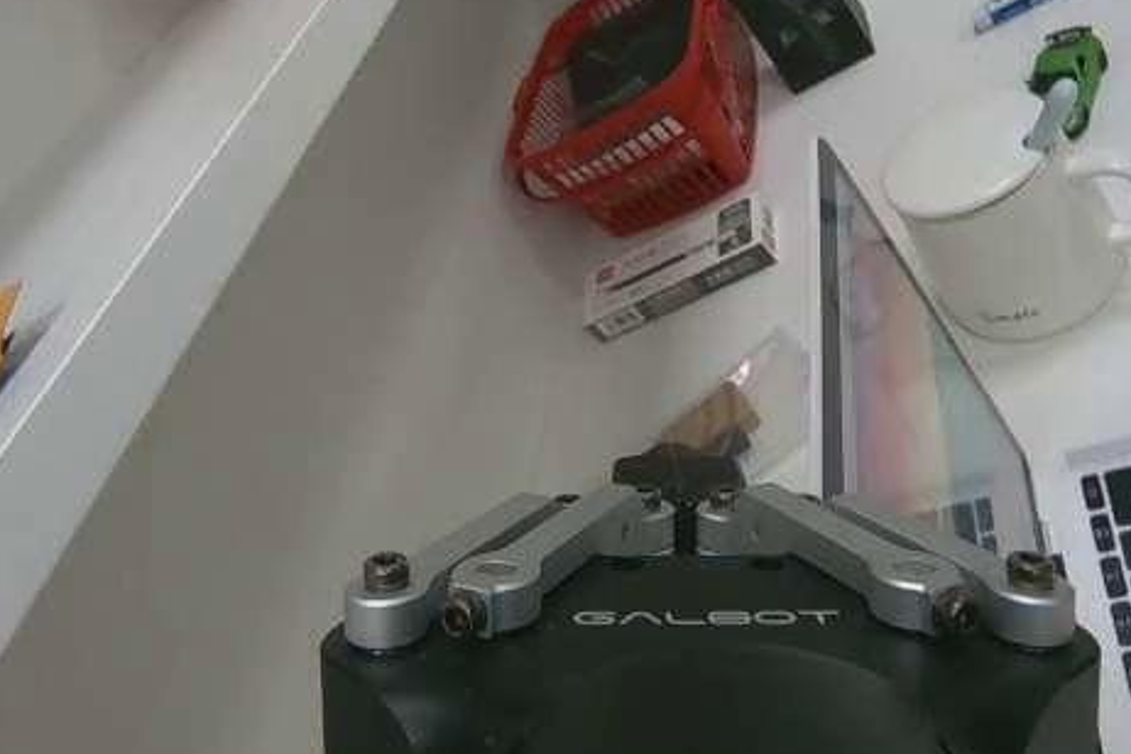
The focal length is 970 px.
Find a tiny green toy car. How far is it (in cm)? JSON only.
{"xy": [1071, 55], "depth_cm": 57.0}
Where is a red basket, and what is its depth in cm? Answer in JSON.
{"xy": [652, 162], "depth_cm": 70.2}
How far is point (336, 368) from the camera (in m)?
0.54
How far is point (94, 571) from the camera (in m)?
0.39
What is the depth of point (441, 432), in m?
0.59
